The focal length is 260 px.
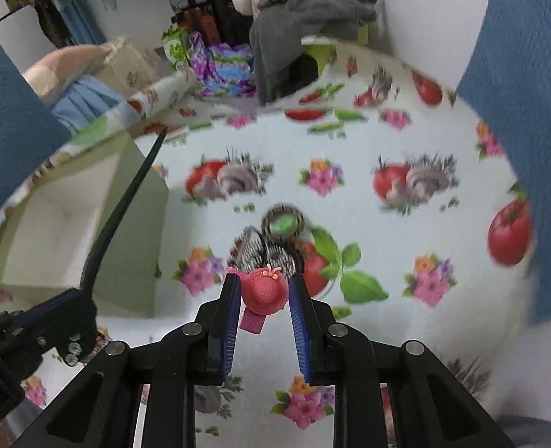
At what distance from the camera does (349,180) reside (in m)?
0.299

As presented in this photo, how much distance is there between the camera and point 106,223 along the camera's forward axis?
0.131 metres

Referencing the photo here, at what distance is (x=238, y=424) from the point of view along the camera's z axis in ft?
0.608

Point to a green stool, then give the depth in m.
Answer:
(326, 54), 0.549 m

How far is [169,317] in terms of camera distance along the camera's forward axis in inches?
9.44

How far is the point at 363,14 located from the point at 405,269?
0.625m

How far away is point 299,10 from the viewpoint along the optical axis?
1.561ft

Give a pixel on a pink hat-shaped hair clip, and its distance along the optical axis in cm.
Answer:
(265,291), 12.1 cm

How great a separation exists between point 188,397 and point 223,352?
20mm

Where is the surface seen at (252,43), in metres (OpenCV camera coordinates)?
(-0.073, -0.647, 0.746)

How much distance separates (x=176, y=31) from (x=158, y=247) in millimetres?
1376

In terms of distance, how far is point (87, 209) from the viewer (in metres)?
0.338

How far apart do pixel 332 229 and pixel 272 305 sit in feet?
0.554

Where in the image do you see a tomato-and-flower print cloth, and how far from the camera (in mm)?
[409,229], 255 mm

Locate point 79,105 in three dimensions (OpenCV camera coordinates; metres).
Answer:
(-0.455, -0.275, 0.417)

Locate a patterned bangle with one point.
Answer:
[283, 223]

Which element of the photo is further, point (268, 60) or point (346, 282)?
point (268, 60)

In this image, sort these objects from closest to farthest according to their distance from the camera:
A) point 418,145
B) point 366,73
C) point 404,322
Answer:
point 404,322 → point 418,145 → point 366,73

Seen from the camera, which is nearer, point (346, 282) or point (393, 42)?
point (346, 282)

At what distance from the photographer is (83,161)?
0.245 meters

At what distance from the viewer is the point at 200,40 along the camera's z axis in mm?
1104
